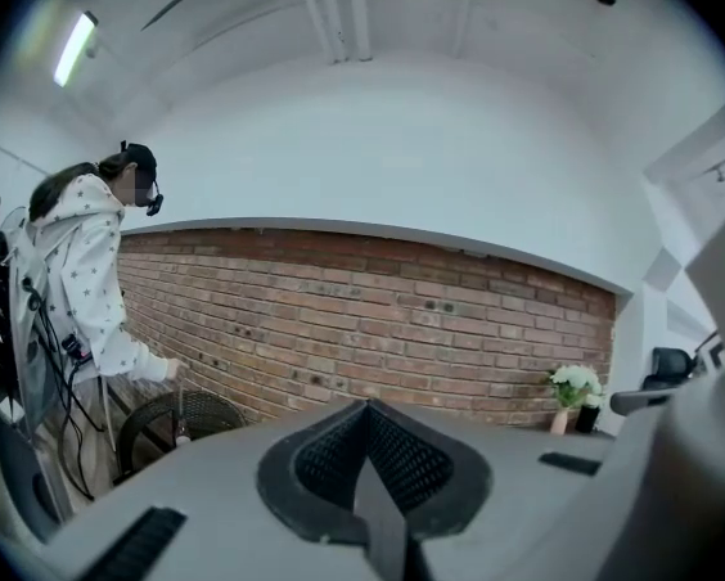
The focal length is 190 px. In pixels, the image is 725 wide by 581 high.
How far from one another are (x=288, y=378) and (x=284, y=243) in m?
0.56

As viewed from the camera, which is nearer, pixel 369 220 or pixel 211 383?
pixel 369 220

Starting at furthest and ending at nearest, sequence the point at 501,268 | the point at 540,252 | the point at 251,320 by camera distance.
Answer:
the point at 251,320 > the point at 501,268 > the point at 540,252

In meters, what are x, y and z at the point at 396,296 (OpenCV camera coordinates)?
(0.127, 0.021, 0.718)

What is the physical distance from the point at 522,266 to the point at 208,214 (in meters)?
1.40

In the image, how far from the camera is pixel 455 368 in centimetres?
64.7

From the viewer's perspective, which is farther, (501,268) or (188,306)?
(188,306)

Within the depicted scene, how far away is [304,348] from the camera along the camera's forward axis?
0.71m

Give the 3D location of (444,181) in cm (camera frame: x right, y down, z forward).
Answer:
(29.5, -39.9, 63.2)

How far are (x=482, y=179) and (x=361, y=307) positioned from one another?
2.233 ft

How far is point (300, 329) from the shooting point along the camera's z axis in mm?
731

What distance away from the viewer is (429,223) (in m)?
0.61

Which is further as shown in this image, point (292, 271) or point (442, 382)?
point (292, 271)

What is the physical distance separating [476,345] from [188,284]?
138.7 centimetres

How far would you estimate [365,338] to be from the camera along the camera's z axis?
70.0 cm

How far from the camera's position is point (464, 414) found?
0.61m

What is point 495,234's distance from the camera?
22.98 inches

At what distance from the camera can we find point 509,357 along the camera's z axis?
630 millimetres

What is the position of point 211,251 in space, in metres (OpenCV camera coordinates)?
(-0.773, -0.210, 0.849)

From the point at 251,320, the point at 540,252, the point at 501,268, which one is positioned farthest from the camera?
the point at 251,320

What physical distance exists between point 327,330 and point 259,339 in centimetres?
30.2

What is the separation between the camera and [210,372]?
0.73 m

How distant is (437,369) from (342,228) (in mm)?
627
